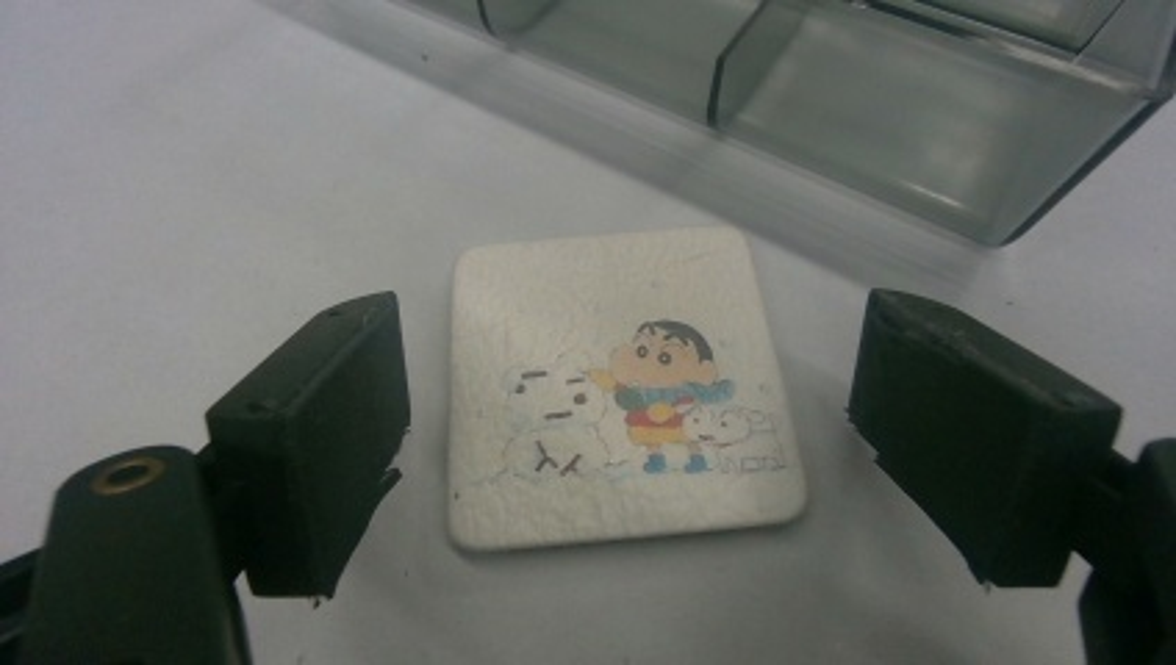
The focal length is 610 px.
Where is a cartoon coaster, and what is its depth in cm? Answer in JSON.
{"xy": [622, 439], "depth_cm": 9.9}
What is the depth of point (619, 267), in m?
0.114
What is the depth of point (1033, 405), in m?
0.063
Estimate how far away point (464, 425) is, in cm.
10.1
